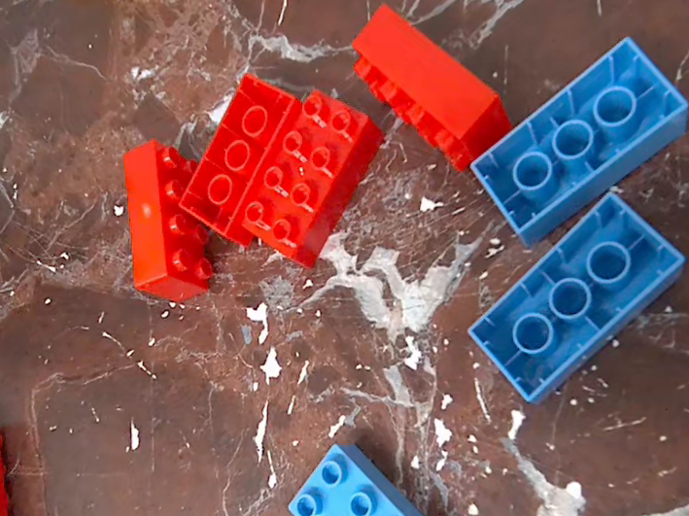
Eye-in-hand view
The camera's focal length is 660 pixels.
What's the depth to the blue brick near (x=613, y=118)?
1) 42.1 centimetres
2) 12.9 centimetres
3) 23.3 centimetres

3)

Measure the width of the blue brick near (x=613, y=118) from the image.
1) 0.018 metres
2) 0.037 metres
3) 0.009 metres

2)

